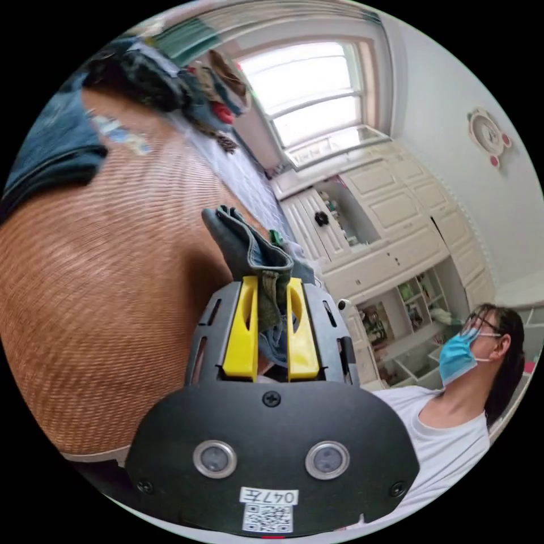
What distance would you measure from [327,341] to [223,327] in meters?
0.053

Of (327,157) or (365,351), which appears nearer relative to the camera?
(365,351)

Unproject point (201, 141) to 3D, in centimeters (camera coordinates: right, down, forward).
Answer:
(-38.0, -69.7, 60.3)

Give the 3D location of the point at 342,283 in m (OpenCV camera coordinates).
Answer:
(0.893, 0.098, 1.965)

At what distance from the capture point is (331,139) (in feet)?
7.973

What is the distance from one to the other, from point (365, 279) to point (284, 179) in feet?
7.093

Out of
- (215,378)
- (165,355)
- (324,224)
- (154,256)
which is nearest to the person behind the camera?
(215,378)

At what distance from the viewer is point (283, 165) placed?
271.7 centimetres

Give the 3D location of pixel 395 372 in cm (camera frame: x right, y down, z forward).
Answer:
(197.4, 158.0, 184.2)

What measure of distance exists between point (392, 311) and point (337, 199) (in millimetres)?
2285

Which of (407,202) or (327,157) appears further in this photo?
(327,157)

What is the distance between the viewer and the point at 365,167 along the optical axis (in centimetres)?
210.2

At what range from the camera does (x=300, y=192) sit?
2471mm

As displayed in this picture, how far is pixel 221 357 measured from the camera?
0.065 metres

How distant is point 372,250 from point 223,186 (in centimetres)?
198.8

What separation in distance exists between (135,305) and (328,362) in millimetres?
236

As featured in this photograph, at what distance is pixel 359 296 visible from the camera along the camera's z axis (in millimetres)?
1859

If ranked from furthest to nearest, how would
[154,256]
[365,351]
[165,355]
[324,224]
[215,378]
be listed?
[324,224] > [365,351] > [154,256] > [165,355] > [215,378]

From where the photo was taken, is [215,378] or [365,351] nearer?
[215,378]

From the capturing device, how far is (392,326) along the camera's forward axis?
87.43 inches

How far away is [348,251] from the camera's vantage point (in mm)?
2023

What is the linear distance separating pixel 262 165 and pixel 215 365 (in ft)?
10.874

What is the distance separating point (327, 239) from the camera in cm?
215.5
